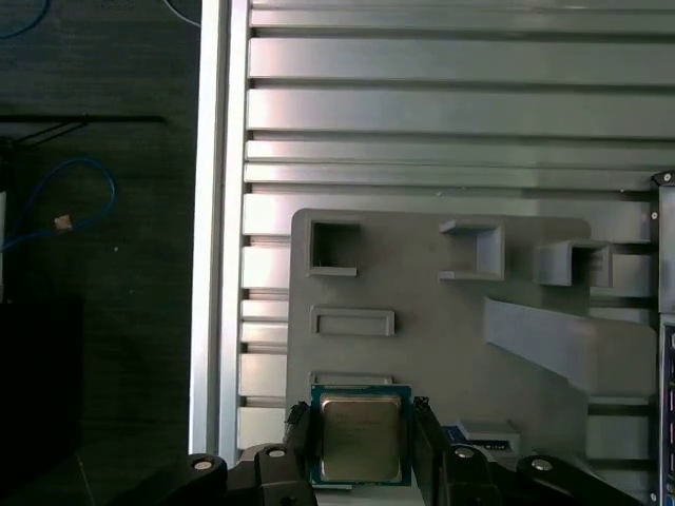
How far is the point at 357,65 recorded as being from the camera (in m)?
0.314

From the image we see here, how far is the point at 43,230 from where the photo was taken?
118.7 centimetres

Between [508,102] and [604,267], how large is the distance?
0.453 ft

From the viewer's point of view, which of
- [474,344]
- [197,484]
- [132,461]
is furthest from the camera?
[132,461]

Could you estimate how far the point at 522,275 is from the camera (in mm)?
302

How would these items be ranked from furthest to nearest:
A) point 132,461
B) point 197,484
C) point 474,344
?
1. point 132,461
2. point 474,344
3. point 197,484

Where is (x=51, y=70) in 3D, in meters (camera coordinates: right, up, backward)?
(-0.840, 0.551, -1.207)

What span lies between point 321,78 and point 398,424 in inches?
10.21

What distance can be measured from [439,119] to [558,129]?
0.090 m

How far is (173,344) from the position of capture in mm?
1161

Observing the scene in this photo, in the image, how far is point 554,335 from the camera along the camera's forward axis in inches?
7.84

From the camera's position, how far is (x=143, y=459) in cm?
115.2

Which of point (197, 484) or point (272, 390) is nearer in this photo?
point (197, 484)

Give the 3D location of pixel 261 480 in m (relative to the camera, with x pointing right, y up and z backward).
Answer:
(-0.018, -0.051, -0.095)

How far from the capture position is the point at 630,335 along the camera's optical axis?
0.531 ft

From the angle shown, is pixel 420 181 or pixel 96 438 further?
pixel 96 438

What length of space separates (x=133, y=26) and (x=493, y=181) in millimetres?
1297

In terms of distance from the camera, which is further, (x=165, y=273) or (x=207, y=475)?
(x=165, y=273)

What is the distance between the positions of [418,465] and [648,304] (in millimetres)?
271

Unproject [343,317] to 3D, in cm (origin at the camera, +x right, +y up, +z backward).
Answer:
(0.4, -4.2, -29.4)

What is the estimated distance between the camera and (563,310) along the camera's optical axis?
0.990 ft

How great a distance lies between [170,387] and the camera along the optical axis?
1156 mm

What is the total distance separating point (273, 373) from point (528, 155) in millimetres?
251
